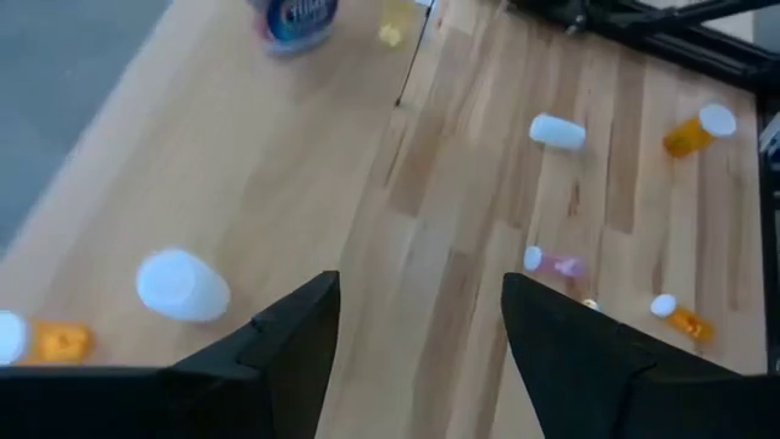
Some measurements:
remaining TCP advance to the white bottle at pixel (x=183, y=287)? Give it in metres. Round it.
0.08 metres
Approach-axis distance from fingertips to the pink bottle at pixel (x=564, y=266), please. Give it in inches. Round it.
12 inches
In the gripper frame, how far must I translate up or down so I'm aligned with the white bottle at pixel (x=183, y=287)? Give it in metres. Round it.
down by 0.04 metres
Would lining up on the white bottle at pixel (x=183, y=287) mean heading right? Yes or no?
no
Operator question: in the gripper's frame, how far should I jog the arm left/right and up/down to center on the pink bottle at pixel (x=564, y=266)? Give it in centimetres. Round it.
right by 19 centimetres, down by 14 centimetres
